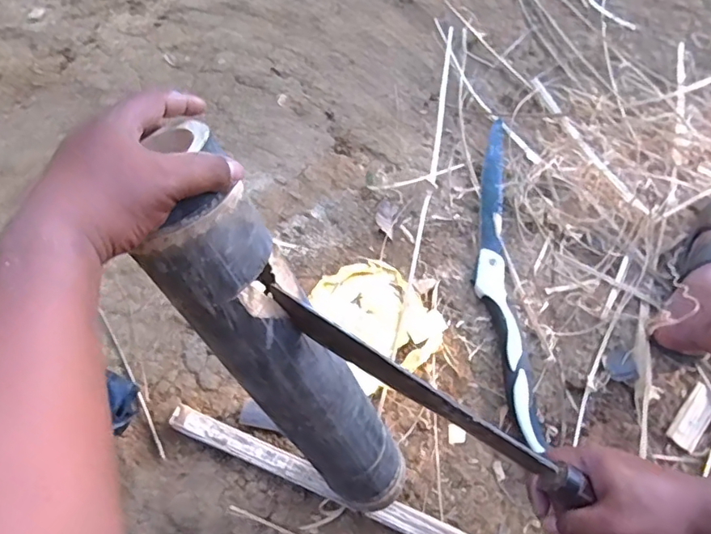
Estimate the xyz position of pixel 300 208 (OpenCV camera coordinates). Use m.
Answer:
(-0.090, -0.096, 0.881)

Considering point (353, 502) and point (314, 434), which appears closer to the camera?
point (314, 434)

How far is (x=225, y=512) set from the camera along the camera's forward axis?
0.648 metres

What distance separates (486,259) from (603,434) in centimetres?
28.0

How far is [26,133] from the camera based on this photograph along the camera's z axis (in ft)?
3.103

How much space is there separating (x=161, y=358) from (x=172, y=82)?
56.9cm

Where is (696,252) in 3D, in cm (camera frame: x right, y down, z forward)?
(50.0, -2.1, 79.4)

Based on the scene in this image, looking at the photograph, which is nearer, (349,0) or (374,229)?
(374,229)

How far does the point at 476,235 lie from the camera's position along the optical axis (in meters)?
0.859

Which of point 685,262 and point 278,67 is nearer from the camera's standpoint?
point 685,262

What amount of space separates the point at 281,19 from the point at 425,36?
0.312 metres

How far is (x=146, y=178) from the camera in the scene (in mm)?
287

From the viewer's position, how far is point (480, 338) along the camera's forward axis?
2.526 feet

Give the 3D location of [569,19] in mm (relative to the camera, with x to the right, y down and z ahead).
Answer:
(470, -545, 1176)

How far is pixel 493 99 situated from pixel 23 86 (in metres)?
0.890

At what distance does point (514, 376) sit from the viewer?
72.2cm

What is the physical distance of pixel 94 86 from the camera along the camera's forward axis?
3.344 feet

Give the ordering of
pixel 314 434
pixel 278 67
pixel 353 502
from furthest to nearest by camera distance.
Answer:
pixel 278 67, pixel 353 502, pixel 314 434

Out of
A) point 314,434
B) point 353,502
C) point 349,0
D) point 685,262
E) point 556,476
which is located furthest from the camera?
point 349,0

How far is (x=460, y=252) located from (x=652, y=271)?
29.1 cm

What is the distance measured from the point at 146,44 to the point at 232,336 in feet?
2.983

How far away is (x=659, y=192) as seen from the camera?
33.53 inches

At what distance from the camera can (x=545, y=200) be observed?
87.2 cm
